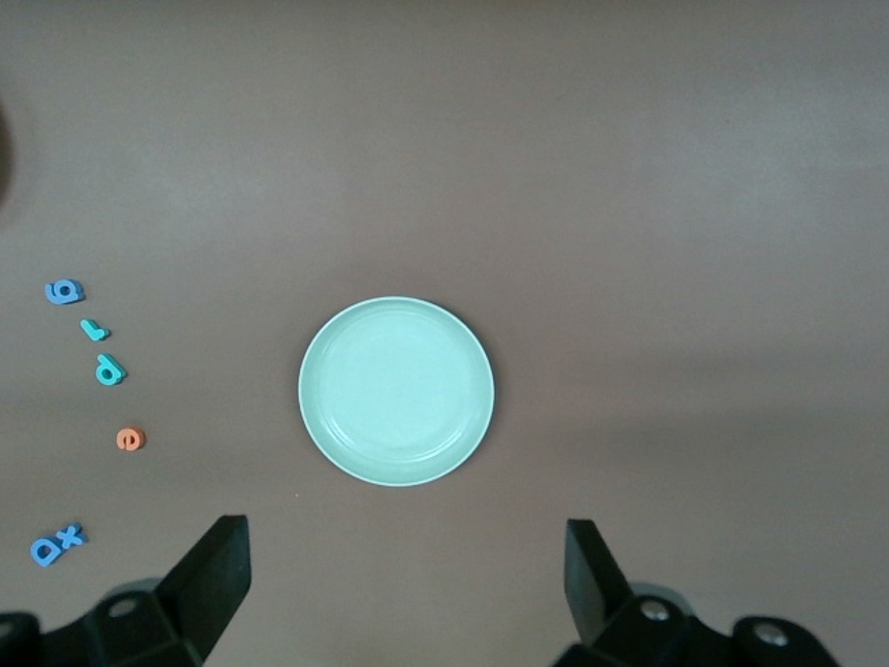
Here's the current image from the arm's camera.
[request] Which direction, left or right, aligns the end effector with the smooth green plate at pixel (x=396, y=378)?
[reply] Left, judging by the image.
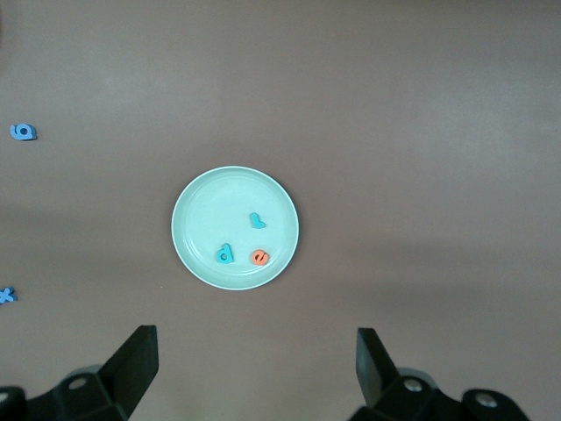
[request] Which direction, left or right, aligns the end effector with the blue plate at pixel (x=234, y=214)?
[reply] Left, judging by the image.
